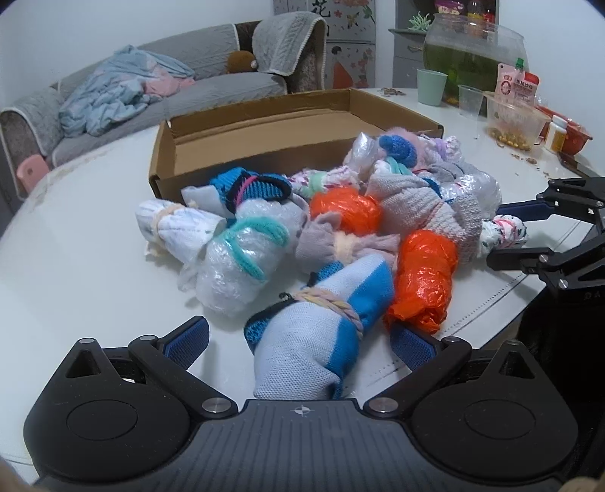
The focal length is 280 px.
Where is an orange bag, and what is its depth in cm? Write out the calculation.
Pixel: (360, 212)
Edge pixels: (314, 195), (380, 223)
Apparent span = sqrt((380 - 314)^2 + (223 - 195)^2) = 72 px
True span: about 5.0 cm
Depth = focal length * true span / apparent span = 280 * 5.0 / 72 = 19.4 cm
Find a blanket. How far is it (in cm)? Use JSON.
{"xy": [112, 96], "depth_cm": 89.0}
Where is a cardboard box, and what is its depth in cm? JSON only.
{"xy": [288, 134], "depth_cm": 36.7}
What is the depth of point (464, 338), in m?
0.142
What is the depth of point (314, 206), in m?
0.191
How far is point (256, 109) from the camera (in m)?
0.399
